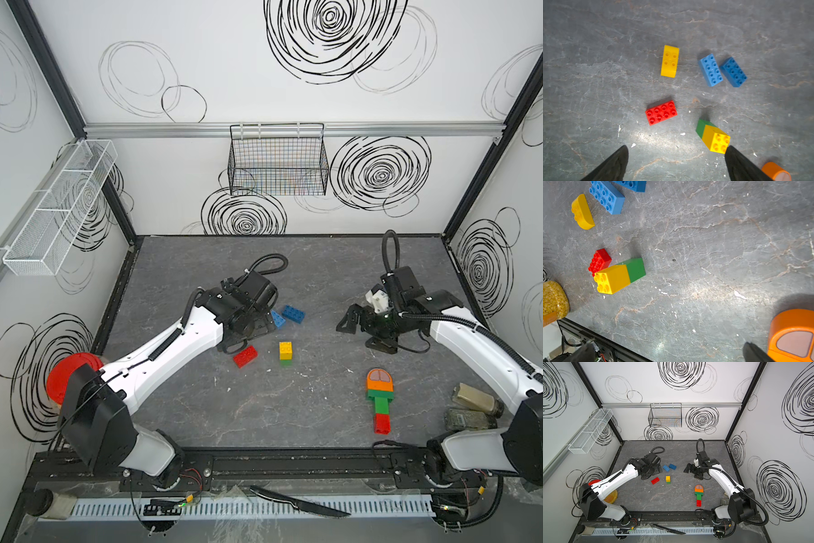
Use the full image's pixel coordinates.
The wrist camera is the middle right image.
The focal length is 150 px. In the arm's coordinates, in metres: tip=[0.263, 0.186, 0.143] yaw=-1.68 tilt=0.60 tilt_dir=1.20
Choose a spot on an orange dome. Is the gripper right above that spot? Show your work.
Orange dome: at (811, 341)
Spot straight below the gripper: (727, 277)
Error right in the picture ≈ 0.088 m
Error up in the picture ≈ -0.030 m
Picture right, in the arm's axes = (cos(yaw), sin(yaw)) = (cos(-1.68), sin(-1.68)) = (-0.109, -0.994)
Picture up, in the arm's axes = (-sin(yaw), cos(yaw)) = (0.994, -0.109)
Move = error right × picture right + error up × picture up = 0.088 × (-0.109, -0.994) + (-0.030) × (0.994, -0.109) = (-0.039, -0.084) m
Target = tip + move = (0.263, 0.186) + (-0.039, -0.084) = (0.224, 0.102) m
Distance to move = √((-0.039)² + (-0.084)²) = 0.093 m
Lined up (within 0.02 m)? 0.093 ≥ 0.02, so no
